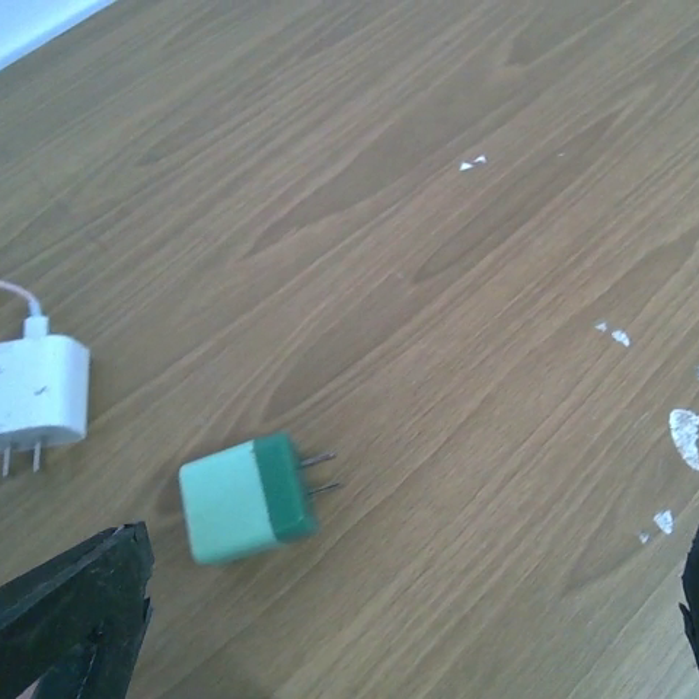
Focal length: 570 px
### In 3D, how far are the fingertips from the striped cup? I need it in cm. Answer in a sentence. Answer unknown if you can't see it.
unknown

### Quick sanity check: is the white charger seen at x=28, y=395 closer than 40 cm to the end effector tips? Return a boolean. Answer unknown if you can't see it.
true

### Where does the green plug seen at x=245, y=500 sit, left or right, with respect to the gripper? Answer in a sentence. Answer unknown if you can't see it.
To reach the green plug seen at x=245, y=500, the hand has to go left.

